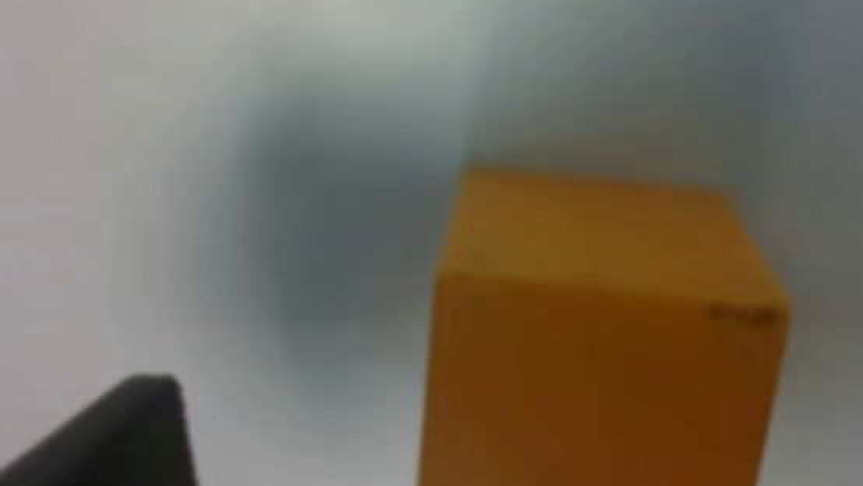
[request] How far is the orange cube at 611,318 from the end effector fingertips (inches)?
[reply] approx 0.8 inches
